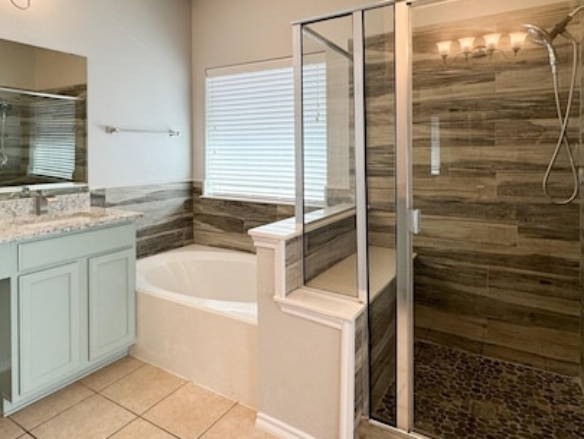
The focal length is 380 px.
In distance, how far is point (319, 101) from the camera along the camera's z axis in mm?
1901

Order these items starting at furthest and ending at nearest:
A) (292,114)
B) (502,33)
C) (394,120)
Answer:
(292,114)
(502,33)
(394,120)

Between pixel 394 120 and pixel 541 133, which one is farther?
pixel 541 133

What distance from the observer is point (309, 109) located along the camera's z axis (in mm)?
1866

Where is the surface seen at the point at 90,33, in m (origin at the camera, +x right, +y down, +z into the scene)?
(-1.38, -1.27, 2.41)

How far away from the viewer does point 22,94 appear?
218cm

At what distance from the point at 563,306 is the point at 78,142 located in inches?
122

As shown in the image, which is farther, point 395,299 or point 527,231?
point 527,231

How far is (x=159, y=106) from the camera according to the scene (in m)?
2.99

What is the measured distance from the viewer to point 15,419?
76.3 inches

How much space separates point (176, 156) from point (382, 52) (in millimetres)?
2144

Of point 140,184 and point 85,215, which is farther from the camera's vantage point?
point 140,184

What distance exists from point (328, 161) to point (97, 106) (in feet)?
5.66

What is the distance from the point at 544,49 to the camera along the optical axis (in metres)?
1.99

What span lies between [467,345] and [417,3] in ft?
6.46

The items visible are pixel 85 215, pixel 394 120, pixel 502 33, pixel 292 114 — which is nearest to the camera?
pixel 394 120

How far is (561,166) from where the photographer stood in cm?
204

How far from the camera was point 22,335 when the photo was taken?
1.87 meters

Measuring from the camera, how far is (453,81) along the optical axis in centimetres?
213

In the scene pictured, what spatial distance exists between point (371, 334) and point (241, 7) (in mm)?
2602

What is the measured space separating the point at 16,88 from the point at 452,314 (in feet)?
9.67

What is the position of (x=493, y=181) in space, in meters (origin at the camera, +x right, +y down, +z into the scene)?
(1.17, -0.24, 2.28)

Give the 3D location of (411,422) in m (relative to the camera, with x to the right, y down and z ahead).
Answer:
(0.50, 0.84, 1.78)
